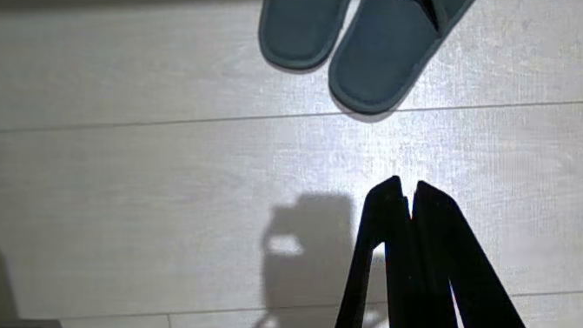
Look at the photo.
Guess how far point [55, 85] is from the lens. (Unit: cm) Roughly is fine.
Answer: The camera is 62cm from point [55, 85].
Guess how far point [176, 244] is from the lens. (Unit: cm) Roughly is fine.
Answer: The camera is 59cm from point [176, 244].
Guess how far point [202, 30] is from the lens. (Unit: cm) Roughly is fine.
Answer: The camera is 61cm from point [202, 30].
Guess how far point [310, 292] is from the lens. (Unit: cm) Roughly is fine.
Answer: The camera is 57cm from point [310, 292].
Guess how far point [460, 181] is from the lens. (Unit: cm) Roughly is fine.
Answer: The camera is 56cm from point [460, 181].
Guess how far point [228, 257] is from the lens. (Unit: cm) Roughly is fine.
Answer: The camera is 59cm from point [228, 257].
